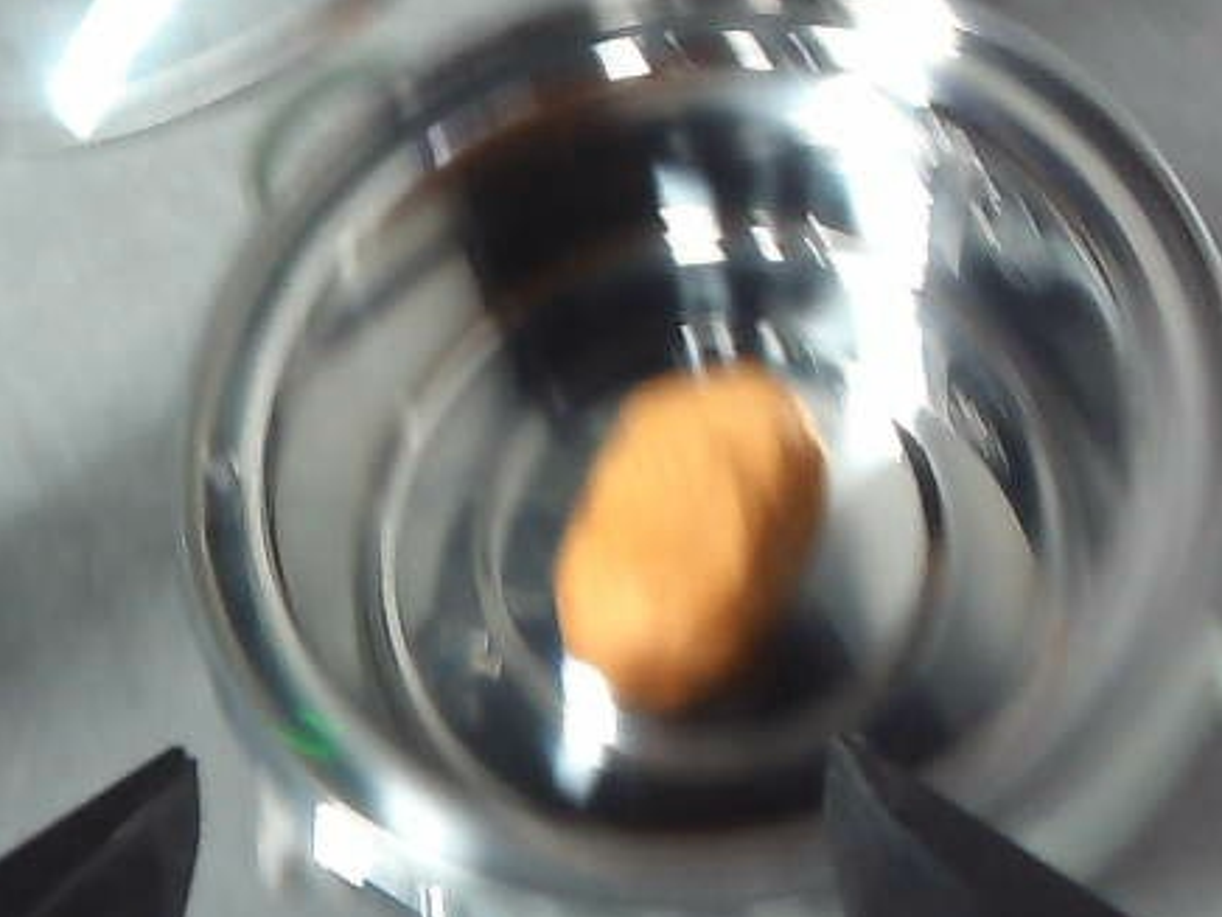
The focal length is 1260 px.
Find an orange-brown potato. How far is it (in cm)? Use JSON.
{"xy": [693, 525], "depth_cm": 30.6}
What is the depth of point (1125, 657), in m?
0.244
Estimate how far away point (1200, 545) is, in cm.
24.6
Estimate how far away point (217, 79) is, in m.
0.554
